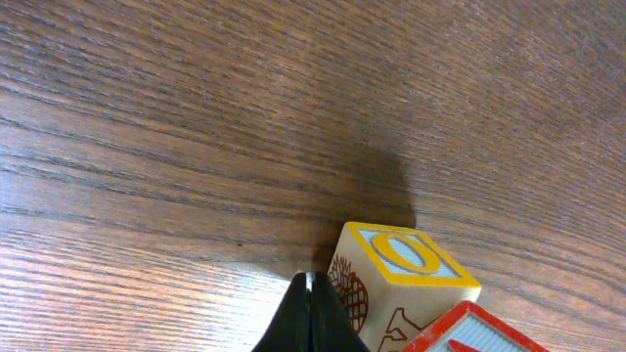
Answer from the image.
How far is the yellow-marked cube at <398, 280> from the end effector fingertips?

Around 29 mm

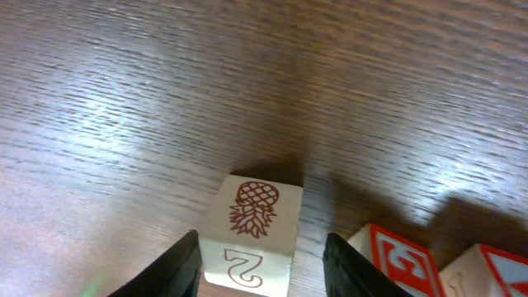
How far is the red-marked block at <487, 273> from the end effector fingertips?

Around 76 mm

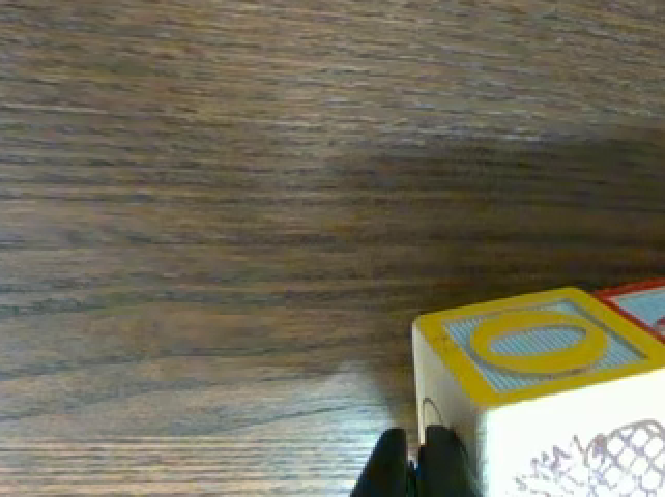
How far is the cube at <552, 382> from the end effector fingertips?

Around 24 mm

